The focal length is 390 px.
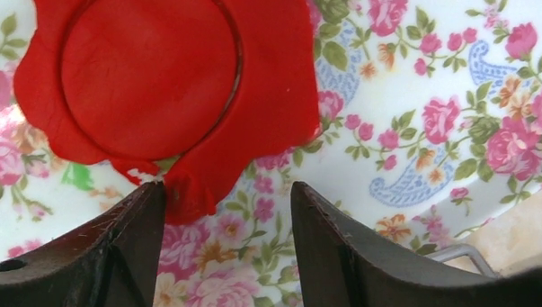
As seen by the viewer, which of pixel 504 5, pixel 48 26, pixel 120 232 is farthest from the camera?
pixel 504 5

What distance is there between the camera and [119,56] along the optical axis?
13.1cm

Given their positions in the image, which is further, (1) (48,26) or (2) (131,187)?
(2) (131,187)

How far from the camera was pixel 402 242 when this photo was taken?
177mm

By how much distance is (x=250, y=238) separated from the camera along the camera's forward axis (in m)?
0.162

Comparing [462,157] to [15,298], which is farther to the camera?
[462,157]

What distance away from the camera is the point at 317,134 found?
0.160m

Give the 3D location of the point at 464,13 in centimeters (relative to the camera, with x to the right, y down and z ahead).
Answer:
(8.0, -5.9, 16.6)

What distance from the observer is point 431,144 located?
0.175 metres

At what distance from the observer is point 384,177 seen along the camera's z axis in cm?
17.3

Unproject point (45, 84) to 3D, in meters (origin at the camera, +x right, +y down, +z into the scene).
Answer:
(-0.079, -0.024, 0.128)

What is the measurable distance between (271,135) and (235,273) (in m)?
0.060

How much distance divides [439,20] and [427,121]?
1.66 inches

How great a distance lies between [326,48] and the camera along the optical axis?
0.155m

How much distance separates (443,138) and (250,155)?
87 mm

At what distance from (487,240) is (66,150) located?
0.192 metres

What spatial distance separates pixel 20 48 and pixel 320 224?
11.6cm

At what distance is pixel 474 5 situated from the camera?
16.7 centimetres

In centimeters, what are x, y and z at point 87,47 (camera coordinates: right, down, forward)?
(-6.3, -3.7, 12.8)

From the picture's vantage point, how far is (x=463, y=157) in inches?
7.14

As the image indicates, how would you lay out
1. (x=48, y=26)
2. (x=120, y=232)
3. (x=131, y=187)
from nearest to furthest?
(x=120, y=232), (x=48, y=26), (x=131, y=187)

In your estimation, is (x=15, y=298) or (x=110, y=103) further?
(x=110, y=103)

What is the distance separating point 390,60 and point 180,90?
0.086 meters
